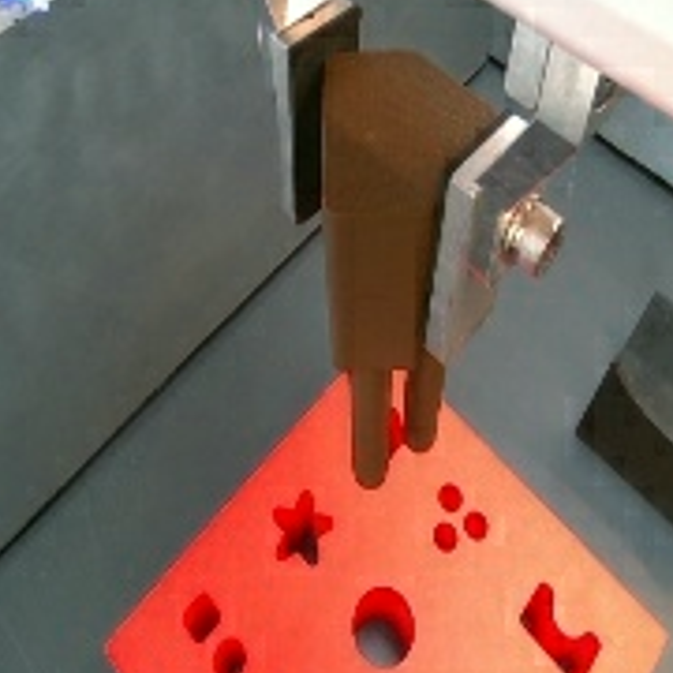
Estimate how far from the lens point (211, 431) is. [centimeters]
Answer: 43.9 centimeters
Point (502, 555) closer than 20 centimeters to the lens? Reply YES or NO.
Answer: NO
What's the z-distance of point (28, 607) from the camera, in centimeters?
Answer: 38.1 centimeters
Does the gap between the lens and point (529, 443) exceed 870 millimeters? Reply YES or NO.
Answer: NO
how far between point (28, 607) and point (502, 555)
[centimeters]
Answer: 30.8 centimeters
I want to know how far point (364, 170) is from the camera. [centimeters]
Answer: 12.2 centimeters
